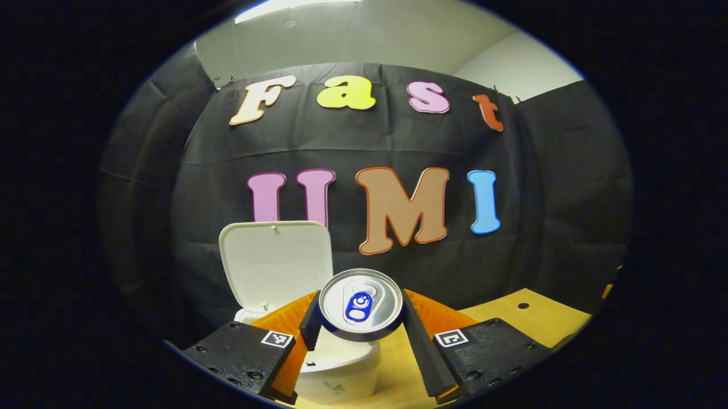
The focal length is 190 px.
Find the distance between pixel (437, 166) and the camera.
56.2 centimetres, roughly.
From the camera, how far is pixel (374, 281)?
Its depth is about 13.2 centimetres.
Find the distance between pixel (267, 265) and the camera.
Looks like 23.8 centimetres.
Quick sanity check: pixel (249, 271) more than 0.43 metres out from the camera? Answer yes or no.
no
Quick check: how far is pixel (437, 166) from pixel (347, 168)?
It comes to 30.2 centimetres.
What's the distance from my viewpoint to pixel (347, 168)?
Its depth is about 55.1 centimetres.
